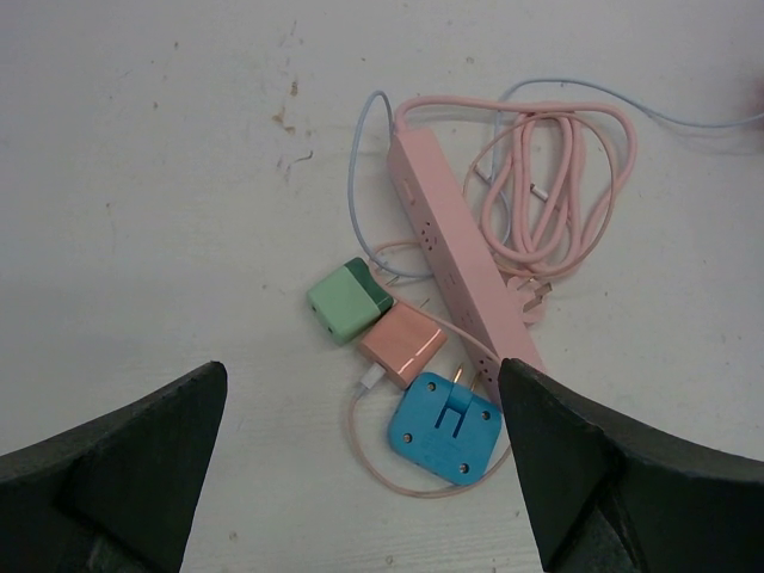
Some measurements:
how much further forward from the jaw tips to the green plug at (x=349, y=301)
11.5 cm
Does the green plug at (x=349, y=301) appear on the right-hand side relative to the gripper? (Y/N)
N
